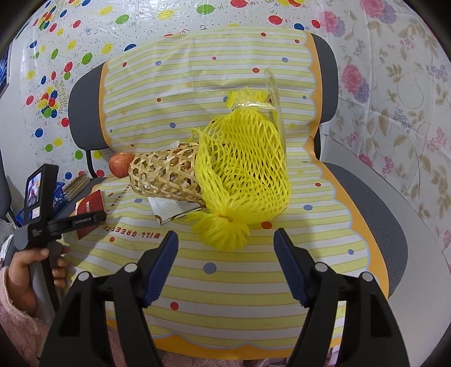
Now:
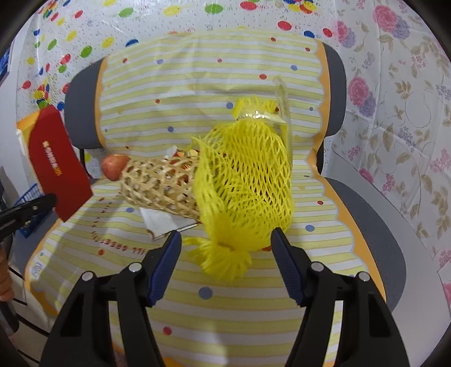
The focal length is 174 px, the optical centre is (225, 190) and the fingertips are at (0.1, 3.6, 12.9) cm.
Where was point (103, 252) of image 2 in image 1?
[113, 239]
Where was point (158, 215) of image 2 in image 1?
[165, 202]
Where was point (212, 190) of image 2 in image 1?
[210, 170]
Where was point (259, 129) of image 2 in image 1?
[252, 117]
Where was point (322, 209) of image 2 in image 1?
[320, 190]
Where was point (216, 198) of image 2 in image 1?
[215, 176]
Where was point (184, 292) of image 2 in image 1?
[189, 268]
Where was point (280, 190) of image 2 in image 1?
[276, 172]
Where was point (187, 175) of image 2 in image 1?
[189, 161]
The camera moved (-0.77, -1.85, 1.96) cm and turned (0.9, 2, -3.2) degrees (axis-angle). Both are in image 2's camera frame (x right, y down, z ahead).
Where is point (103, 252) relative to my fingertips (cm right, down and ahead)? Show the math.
In image 1: (113, 239)
Lens distortion: too large to triangulate
Depth by eye: about 18.3 cm
Right of the camera: about -16.6 cm
Down from the camera: about 8.4 cm
Offset = (right, down, depth) - fingertips = (-16.6, 8.4, 18.3) - (0.1, 3.6, 12.9) = (-16.7, 4.8, 5.4) cm
Between the fingers? no
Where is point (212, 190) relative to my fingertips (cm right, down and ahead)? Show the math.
In image 1: (210, 170)
Lens distortion: small
Corrected for the turn = (210, 170) rotated by (-0.9, -2, 3.2) degrees = (205, 172)
Disparity in y = 172 - 190 = -18 px
Pixels from centre = 172 - 190 = -18 px
Depth = (focal length * move down - pixels from centre * move ahead) / disparity = (174 * (-1.85) - (-18) * 1.96) / (-18) = (-321.9 - (-35.28)) / (-18) = -286.62 / (-18) = 15.9 cm
Right of the camera = (x - centre x) * depth / focal length = (212 - 225) * 15.9 / 174 = -1.2 cm
Down from the camera = (y - centre y) * depth / focal length = (190 - 190) * 15.9 / 174 = 0.0 cm
Offset = (right, down, depth) - fingertips = (-1.2, 0.0, 15.9) - (0.1, 3.6, 12.9) = (-1.3, -3.6, 3.0) cm
Between the fingers? no
